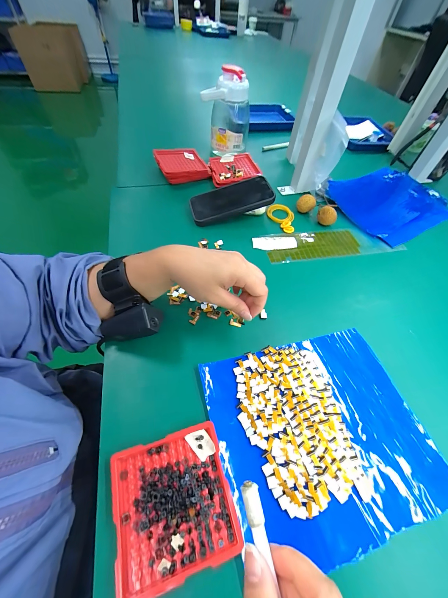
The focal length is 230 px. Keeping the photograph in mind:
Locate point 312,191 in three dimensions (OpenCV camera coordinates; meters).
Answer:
(0.198, -0.242, 0.515)

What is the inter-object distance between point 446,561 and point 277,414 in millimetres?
174

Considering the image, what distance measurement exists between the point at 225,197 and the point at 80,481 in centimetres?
46.8

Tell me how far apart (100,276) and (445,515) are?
0.418 meters

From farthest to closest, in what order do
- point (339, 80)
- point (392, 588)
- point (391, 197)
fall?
point (391, 197), point (339, 80), point (392, 588)

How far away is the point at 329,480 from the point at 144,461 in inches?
7.14

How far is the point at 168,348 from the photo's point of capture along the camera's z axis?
11.52 inches

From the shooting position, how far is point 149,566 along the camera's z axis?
0.184 meters

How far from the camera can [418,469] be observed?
0.770ft

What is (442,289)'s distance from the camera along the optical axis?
0.429 metres

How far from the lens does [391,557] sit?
19.8cm

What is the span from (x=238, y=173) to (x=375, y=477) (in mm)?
546

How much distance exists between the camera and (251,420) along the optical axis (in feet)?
0.813

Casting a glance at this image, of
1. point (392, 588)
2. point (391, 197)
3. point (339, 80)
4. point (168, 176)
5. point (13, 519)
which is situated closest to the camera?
point (13, 519)

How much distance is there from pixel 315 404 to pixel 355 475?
7.0 centimetres

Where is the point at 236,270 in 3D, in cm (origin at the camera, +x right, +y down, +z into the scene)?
(1.3, -2.9, 23.6)

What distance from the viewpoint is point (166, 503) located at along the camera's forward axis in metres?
0.203

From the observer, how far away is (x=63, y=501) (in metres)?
0.219

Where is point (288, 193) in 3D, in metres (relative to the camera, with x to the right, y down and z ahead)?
(0.148, -0.242, 0.529)

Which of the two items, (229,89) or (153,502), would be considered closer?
(153,502)

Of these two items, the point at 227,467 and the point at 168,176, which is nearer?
the point at 227,467

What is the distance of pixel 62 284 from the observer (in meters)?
0.255

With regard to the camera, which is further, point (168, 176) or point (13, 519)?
point (168, 176)
